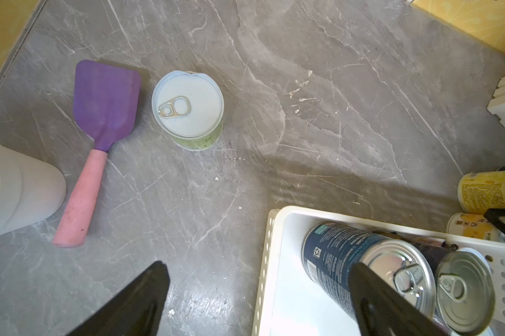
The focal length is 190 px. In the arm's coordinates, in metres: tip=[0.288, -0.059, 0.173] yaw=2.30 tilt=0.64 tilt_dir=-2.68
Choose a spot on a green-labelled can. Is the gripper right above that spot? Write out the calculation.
Green-labelled can: at (188, 108)
Going straight down, the gripper lands at: (231, 223)
Error right in the picture ≈ -0.054 m
Error up in the picture ≈ 0.125 m
Picture right, in the arm's axes = (cos(yaw), sin(yaw)) = (cos(2.30), sin(2.30)) = (-0.666, 0.746)
Picture up, in the arm's axes = (-sin(yaw), cos(yaw)) = (-0.746, -0.666)
Move = error right · picture right + error up · picture up = -0.054 · (-0.666, 0.746) + 0.125 · (-0.746, -0.666) = (-0.057, -0.124) m
New position = tip + move = (0.288, -0.059) + (-0.057, -0.124) = (0.231, -0.183) m
Length of the move = √((-0.057)² + (-0.124)²) = 0.136 m
Lined up (within 0.02 m)? 0.136 ≥ 0.02, so no
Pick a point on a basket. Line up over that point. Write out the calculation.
Basket: at (288, 301)
Going straight down, the gripper lands at: (231, 223)
Error right in the picture ≈ 0.078 m
Error up in the picture ≈ -0.098 m
Picture right, in the arm's axes = (cos(yaw), sin(yaw)) = (cos(2.30), sin(2.30)) = (-0.666, 0.746)
Picture up, in the arm's axes = (-sin(yaw), cos(yaw)) = (-0.746, -0.666)
Move = error right · picture right + error up · picture up = 0.078 · (-0.666, 0.746) + (-0.098) · (-0.746, -0.666) = (0.021, 0.123) m
New position = tip + move = (0.288, -0.059) + (0.021, 0.123) = (0.309, 0.064) m
Length of the move = √(0.021² + 0.123²) = 0.125 m
Lined up before the move (within 0.02 m)? 0.125 ≥ 0.02, so no
